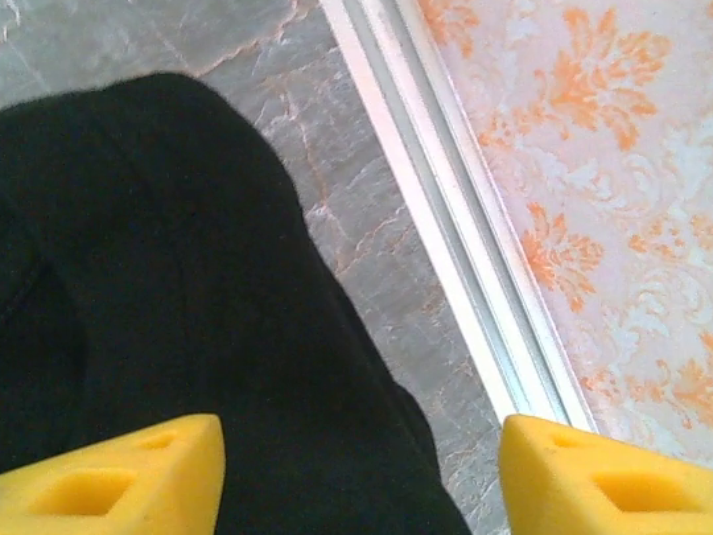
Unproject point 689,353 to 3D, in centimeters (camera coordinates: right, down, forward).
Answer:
(14.0, 3.6, 21.5)

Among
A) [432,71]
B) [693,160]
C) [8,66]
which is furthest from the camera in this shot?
[432,71]

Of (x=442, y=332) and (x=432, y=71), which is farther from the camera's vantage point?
(x=432, y=71)

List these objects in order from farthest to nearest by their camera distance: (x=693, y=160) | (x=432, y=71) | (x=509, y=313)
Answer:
(x=432, y=71) > (x=509, y=313) > (x=693, y=160)

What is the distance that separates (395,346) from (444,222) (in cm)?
5.5

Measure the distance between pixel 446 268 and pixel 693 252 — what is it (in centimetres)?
9.5

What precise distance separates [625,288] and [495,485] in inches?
4.12

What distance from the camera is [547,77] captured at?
220mm

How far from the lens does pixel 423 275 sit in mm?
198

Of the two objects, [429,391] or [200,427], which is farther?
[429,391]

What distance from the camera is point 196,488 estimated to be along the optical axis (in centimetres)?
8.2

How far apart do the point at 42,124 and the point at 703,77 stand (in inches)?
7.74

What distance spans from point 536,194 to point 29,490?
23.7 cm

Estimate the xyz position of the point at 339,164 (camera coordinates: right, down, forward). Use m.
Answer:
(-0.006, -0.038, 0.190)

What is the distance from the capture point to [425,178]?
8.14 inches

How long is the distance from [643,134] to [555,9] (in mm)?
62

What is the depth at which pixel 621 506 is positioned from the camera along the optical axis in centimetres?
7.3

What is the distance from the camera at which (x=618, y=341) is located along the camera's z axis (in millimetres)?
245

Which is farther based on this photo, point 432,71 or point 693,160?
point 432,71

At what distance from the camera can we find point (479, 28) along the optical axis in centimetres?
24.1

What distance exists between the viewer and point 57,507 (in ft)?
0.23

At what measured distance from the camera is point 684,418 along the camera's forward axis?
0.23 metres

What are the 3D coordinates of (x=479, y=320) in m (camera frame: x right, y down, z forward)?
(0.050, 0.021, 0.209)
